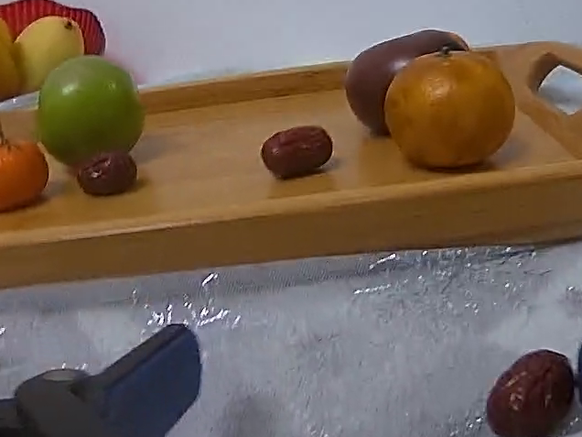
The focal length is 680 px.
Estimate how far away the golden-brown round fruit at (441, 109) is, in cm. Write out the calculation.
Physical size ≈ 5.4 cm
Opposite edges: (384, 109), (514, 109)
Apparent size = 514 − 384 = 130 px
Depth = focal length × physical size ÷ apparent size = 680 × 5.4 ÷ 130 = 28.2 cm
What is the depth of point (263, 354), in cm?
19.1
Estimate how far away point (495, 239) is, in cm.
22.9
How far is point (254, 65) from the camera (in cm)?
79.6
